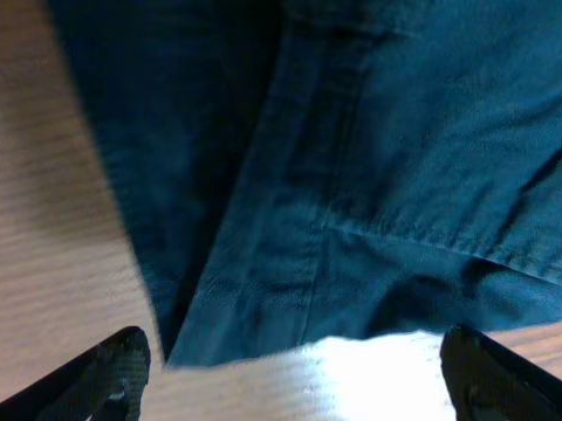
Q: What is the separation between the fingertips and the navy fabric at pixel x=385, y=158? In centimetres, please. No need to be exact. Reply in plain English.
A: My estimate: 7cm.
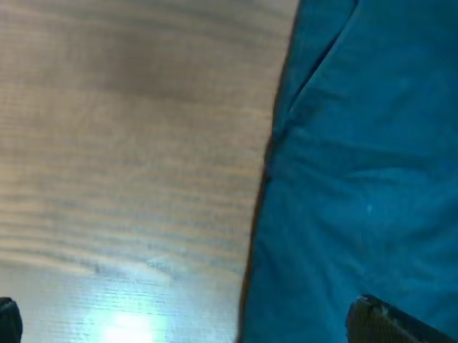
Q: What is the separation between the fingertips and the navy fabric at pixel x=399, y=215? In centimetres, please. No need to be exact. Reply in plain English.
A: My estimate: 27cm.
